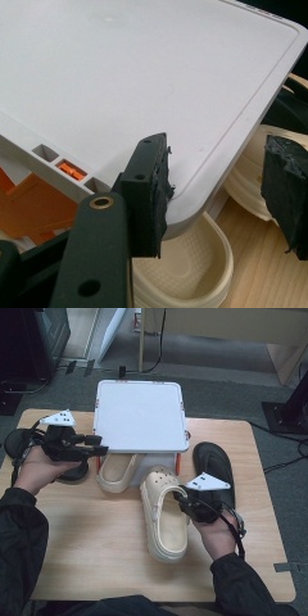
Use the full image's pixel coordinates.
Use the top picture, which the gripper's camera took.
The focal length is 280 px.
* **proximity winner the shelf near [76, 77] vs the point at [73, 150]:** The point at [73, 150]
* **the point at [16, 257]/the point at [245, 78] farther from lens:** The point at [245, 78]
* **est. distance the shelf near [76, 77] to the point at [233, 102]:** 8.4 cm
* **measured depth of the point at [148, 245]:** 7.7 cm
* **point-to-point distance the point at [86, 74]–the point at [225, 289]:** 16.7 cm
* **Distance (the point at [73, 150], the point at [16, 257]):** 5.5 cm
